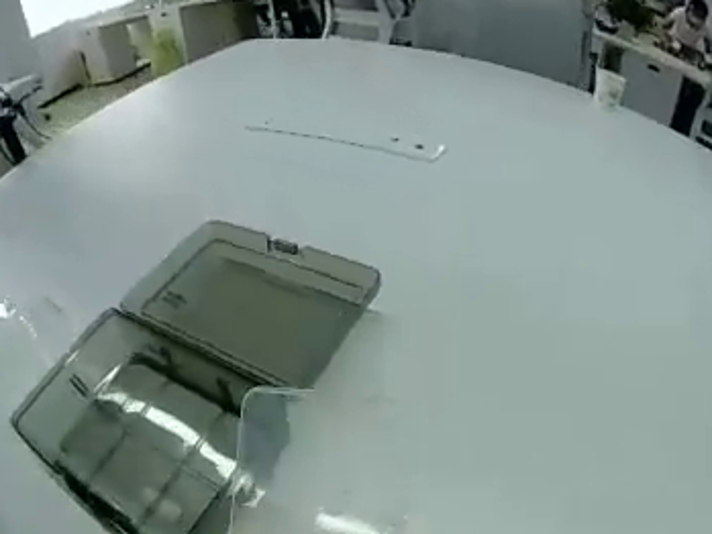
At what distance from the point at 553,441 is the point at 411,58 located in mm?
934

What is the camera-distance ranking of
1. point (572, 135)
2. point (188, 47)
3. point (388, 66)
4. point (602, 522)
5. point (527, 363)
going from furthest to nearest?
point (188, 47)
point (388, 66)
point (572, 135)
point (527, 363)
point (602, 522)

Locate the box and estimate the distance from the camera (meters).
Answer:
[127,439], 0.249 meters

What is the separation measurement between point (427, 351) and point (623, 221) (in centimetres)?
34.5

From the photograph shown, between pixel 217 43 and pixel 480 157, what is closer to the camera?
pixel 480 157

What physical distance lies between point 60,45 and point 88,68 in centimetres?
46.0

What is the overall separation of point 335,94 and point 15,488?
28.55 inches

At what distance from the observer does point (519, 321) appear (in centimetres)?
33.5

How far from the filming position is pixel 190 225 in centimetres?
43.3

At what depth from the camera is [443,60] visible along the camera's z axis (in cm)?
95.7

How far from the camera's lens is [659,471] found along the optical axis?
0.232m

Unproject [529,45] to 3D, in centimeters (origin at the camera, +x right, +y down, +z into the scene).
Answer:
(48.8, -63.4, 101.6)

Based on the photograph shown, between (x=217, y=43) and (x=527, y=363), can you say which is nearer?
(x=527, y=363)

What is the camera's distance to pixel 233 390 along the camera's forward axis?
0.257 metres

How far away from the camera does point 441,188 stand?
0.480 meters

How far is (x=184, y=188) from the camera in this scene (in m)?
0.494

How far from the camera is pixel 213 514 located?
0.184 metres

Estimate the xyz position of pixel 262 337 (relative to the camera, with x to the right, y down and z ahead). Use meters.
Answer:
(-0.063, 0.047, 0.285)

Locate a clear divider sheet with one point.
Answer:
(317, 475)
